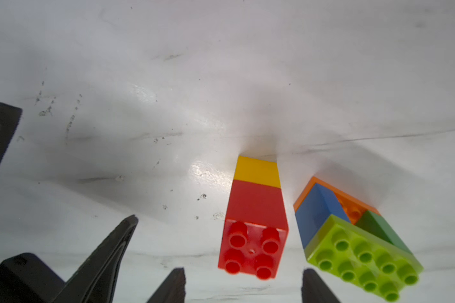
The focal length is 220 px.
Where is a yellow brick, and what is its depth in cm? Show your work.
Pixel: (255, 171)
Opposite edges: (236, 167), (278, 175)
Span in the image = sqrt((278 - 236)^2 + (175 - 167)^2) = 43 px
Physical span ≈ 3.0 cm
Depth = focal length * physical span / span in the image = 220 * 3.0 / 43 = 15.3 cm
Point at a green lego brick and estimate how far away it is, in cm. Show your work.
Pixel: (347, 253)
Opposite edges: (314, 235), (412, 285)
Span in the image = sqrt((412 - 314)^2 + (285 - 235)^2) = 110 px
Physical span ≈ 6.3 cm
Depth = focal length * physical span / span in the image = 220 * 6.3 / 110 = 12.6 cm
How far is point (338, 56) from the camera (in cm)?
14.1
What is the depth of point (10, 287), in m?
0.131
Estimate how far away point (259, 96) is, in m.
0.154
